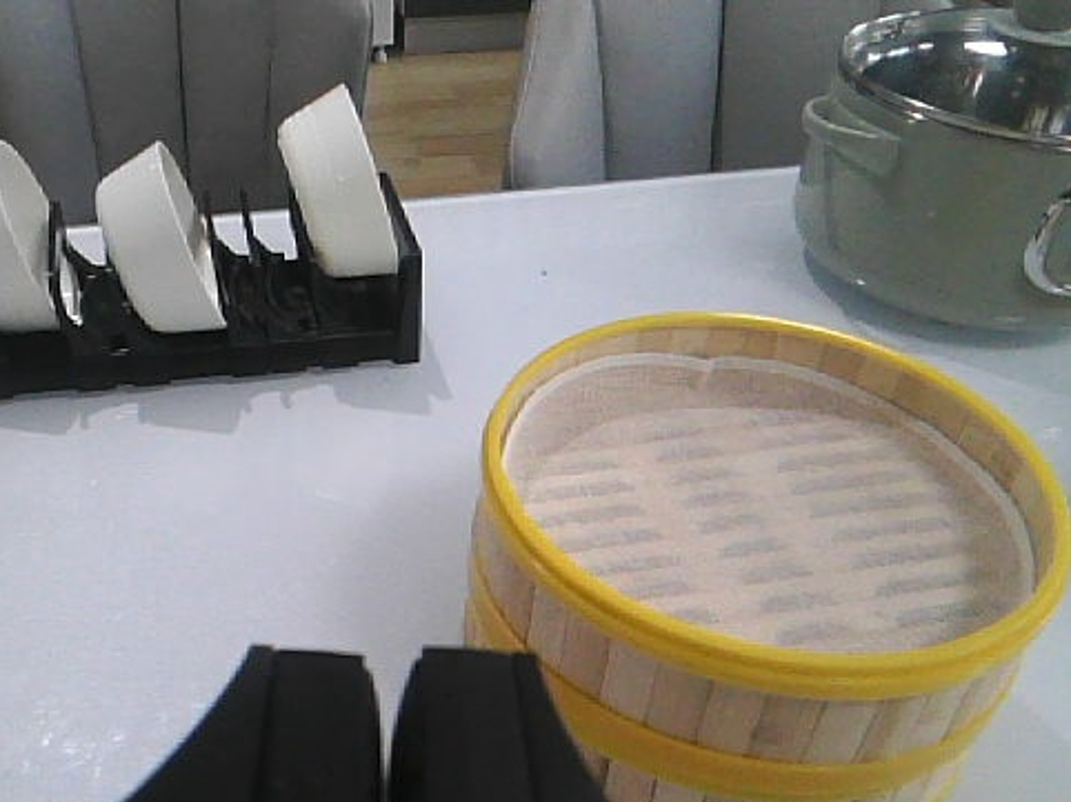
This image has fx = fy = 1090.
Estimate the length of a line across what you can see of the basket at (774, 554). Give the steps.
Physical size ~ 20.4 cm
Edge pixels: (485, 437), (982, 723)
Size in pixels = sqrt((982 - 485)**2 + (723 - 437)**2) = 573 px
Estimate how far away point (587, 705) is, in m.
0.40
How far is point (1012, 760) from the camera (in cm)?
47.3
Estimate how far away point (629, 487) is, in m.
0.47
